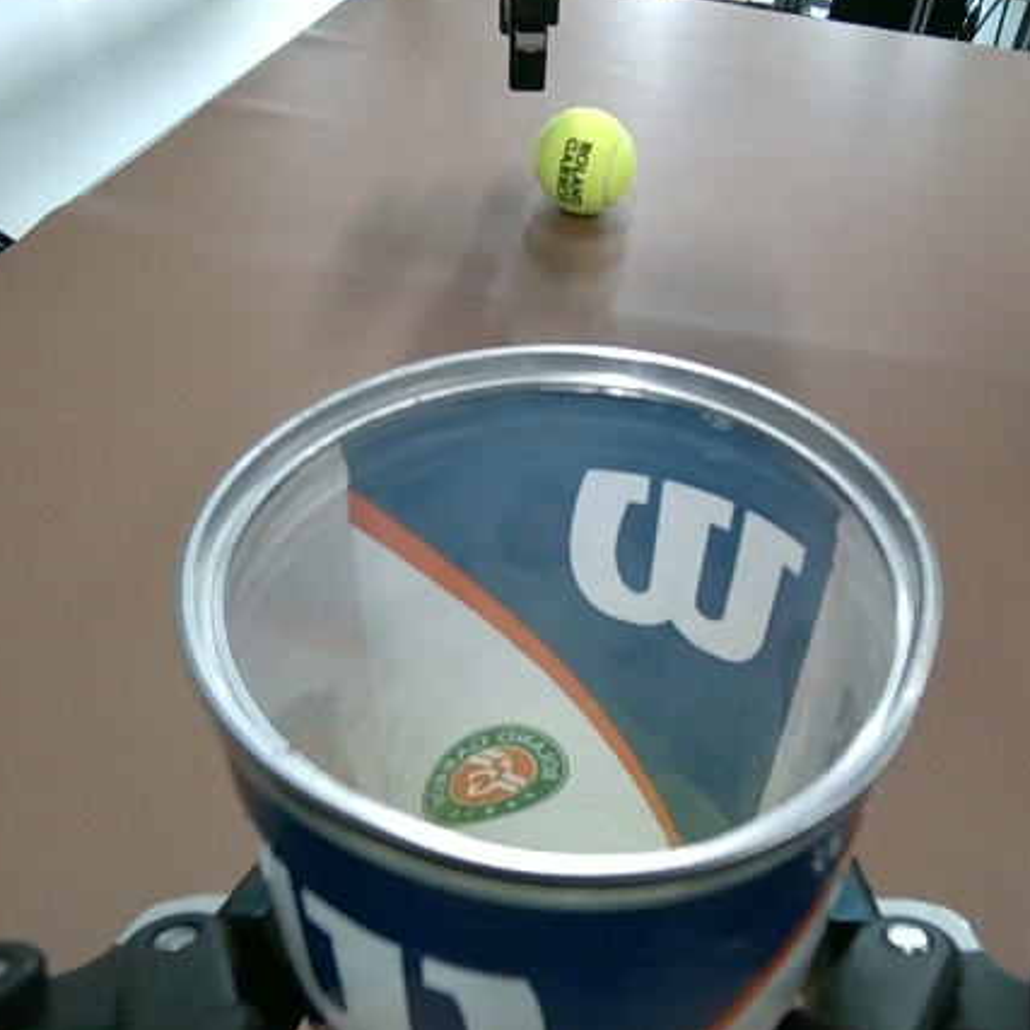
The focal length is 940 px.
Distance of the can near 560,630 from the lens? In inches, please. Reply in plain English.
The estimated depth of the can near 560,630 from the camera is 6.2 in.

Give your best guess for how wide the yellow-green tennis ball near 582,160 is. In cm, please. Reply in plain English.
The breadth of the yellow-green tennis ball near 582,160 is about 6.6 cm.

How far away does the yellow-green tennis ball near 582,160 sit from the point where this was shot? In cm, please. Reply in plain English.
From the viewpoint of this photo, the yellow-green tennis ball near 582,160 is 61.1 cm away.

